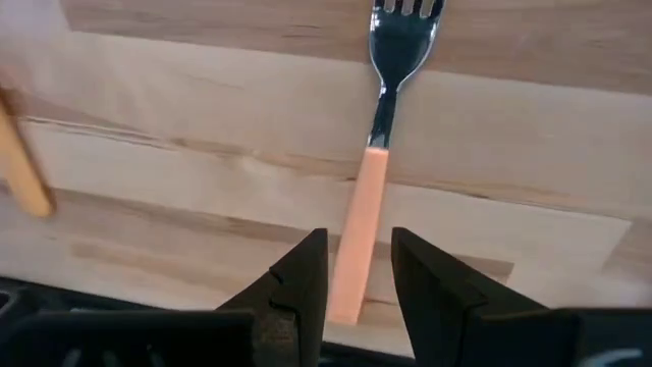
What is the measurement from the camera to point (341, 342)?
0.234 meters

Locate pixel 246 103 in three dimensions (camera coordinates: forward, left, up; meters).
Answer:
(0.155, 0.041, 0.038)

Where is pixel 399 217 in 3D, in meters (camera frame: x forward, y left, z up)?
(0.175, -0.036, -0.018)

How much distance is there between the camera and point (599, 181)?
0.148m

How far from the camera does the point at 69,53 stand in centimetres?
15.6

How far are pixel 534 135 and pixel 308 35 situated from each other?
106 millimetres

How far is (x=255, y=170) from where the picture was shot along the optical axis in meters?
0.173

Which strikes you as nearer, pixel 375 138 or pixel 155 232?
pixel 375 138

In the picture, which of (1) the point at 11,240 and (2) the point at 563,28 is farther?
(1) the point at 11,240

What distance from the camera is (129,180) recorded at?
190mm

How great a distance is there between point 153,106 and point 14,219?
153mm

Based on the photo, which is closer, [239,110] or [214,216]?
[239,110]

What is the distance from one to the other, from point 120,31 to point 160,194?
8.7 centimetres

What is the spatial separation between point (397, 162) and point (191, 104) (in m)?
0.104

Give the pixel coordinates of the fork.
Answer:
(370, 167)

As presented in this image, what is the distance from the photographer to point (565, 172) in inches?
5.84

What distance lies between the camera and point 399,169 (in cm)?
16.0

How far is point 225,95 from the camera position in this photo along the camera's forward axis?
0.155 meters
